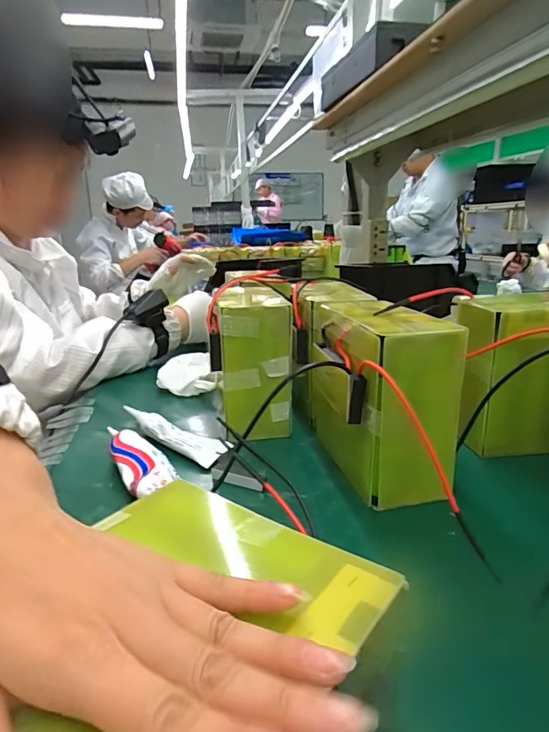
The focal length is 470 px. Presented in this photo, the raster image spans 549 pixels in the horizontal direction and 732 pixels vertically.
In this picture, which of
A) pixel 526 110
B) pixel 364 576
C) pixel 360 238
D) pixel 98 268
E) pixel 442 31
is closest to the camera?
pixel 364 576

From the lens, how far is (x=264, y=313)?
47.7cm

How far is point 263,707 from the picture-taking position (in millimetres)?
129

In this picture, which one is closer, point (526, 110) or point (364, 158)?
point (526, 110)

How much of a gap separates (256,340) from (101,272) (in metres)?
2.101

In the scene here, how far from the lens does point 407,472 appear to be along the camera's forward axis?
0.387 metres

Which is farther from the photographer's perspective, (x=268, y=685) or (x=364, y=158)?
(x=364, y=158)

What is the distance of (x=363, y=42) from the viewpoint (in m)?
0.862

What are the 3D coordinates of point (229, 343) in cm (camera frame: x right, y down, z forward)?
(-4.6, -2.3, 48.2)

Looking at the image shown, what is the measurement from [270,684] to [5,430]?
15.1 cm

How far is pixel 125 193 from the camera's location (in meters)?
2.347

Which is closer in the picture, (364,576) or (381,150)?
(364,576)

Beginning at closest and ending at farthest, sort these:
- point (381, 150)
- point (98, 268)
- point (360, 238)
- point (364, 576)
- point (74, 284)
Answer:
point (364, 576), point (74, 284), point (381, 150), point (360, 238), point (98, 268)

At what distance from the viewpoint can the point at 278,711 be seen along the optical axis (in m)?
0.128

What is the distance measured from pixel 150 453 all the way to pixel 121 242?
2315 mm

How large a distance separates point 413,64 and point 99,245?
1994 millimetres

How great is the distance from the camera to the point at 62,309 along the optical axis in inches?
36.53

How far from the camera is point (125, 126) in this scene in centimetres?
75.6

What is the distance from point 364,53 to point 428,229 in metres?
1.849

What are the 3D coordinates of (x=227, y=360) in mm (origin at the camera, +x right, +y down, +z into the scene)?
(-49, -6, 491)

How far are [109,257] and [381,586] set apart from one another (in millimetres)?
2448

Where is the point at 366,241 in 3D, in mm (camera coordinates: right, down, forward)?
(251, -340, 1288)

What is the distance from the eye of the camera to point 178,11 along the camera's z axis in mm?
2314
